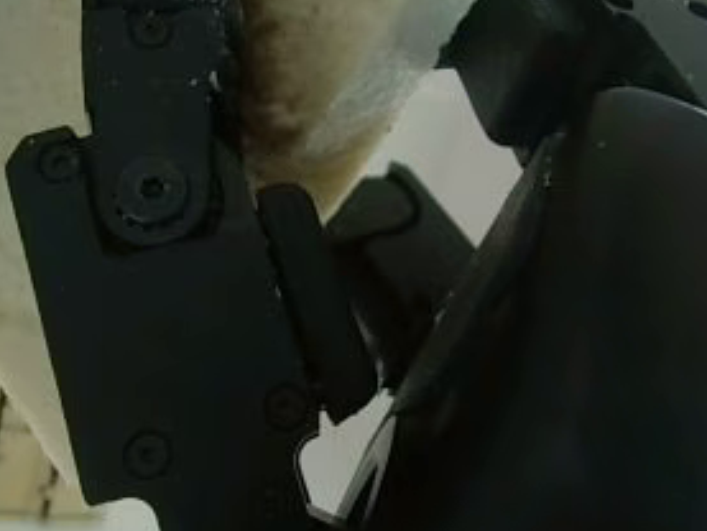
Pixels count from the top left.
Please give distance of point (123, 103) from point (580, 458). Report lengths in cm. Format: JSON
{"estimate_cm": 5.3}
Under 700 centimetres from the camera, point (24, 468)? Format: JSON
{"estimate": true}
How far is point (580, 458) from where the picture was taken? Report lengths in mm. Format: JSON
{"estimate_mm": 54}
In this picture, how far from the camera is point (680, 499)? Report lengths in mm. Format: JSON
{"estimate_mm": 53}
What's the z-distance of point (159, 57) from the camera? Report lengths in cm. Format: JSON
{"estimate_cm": 7.7}
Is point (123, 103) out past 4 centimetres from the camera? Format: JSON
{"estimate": true}
